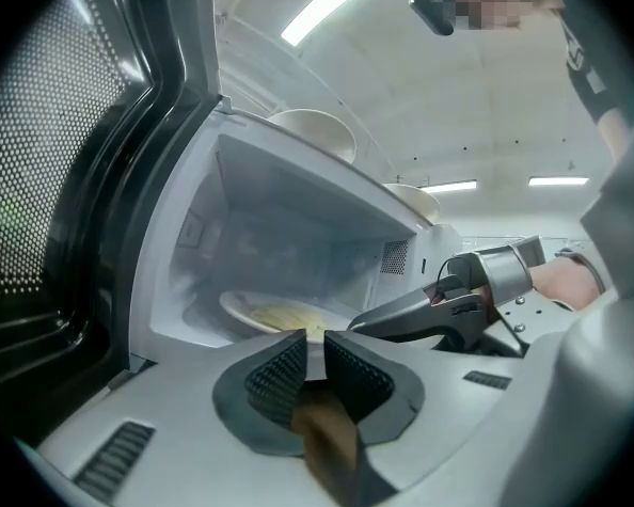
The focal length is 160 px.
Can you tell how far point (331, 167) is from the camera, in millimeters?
Estimated at 154mm.
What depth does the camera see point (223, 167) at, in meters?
I'd estimate 0.156m.
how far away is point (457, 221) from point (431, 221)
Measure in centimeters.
Around 403.0cm.
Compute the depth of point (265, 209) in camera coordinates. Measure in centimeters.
I'd say 33.1cm.
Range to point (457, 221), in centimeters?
The camera is 289.5cm from point (457, 221).
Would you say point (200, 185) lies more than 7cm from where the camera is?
Yes.
